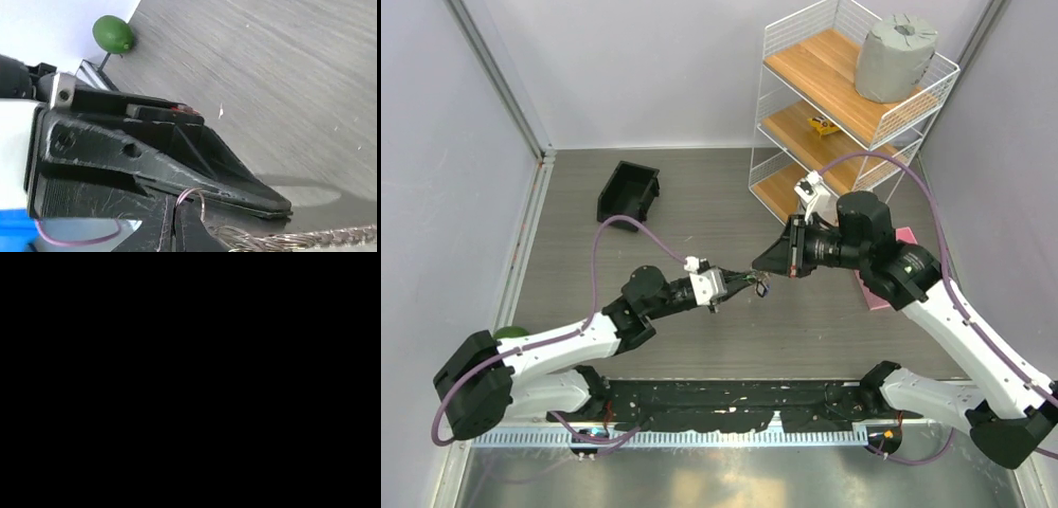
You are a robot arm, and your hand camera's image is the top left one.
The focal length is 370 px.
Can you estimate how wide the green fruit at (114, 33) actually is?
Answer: 8.1 cm wide.
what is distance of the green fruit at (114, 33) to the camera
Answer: Estimated at 66.3 cm.
